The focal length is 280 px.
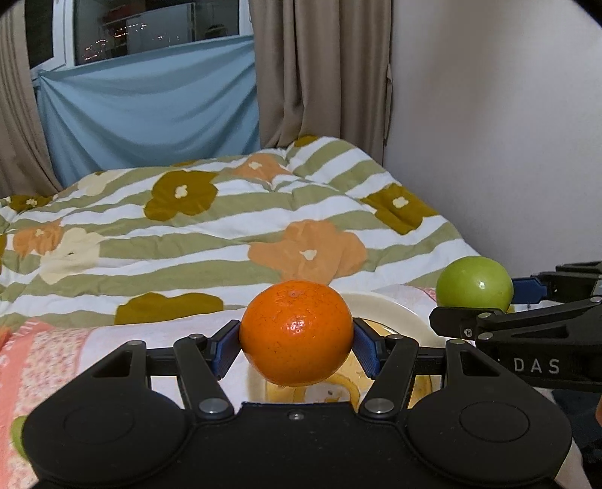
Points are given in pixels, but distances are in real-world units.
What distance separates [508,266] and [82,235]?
1388mm

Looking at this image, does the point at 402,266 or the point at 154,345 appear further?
the point at 402,266

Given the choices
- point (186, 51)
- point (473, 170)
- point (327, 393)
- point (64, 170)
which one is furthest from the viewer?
point (64, 170)

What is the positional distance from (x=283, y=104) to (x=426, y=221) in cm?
74.2

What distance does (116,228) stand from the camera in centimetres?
72.7

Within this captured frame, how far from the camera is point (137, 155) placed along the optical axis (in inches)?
46.68

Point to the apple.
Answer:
(475, 282)

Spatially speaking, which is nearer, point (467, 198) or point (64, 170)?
point (467, 198)

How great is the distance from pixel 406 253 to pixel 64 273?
93.9 cm

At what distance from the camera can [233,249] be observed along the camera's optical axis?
0.673 m

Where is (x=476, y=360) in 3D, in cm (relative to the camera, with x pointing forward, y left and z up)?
(7.9, -6.2, -3.4)

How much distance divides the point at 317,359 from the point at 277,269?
20.22 inches

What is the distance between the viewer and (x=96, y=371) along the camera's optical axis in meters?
0.070

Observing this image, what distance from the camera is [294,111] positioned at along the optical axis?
1022mm

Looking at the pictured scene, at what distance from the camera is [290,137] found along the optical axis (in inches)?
44.64

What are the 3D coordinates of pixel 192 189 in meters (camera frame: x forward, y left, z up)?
(0.815, 0.325, 0.225)

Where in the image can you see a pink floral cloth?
(49, 350)

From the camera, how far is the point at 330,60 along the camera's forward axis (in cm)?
94.3

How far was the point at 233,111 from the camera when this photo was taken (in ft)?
4.009
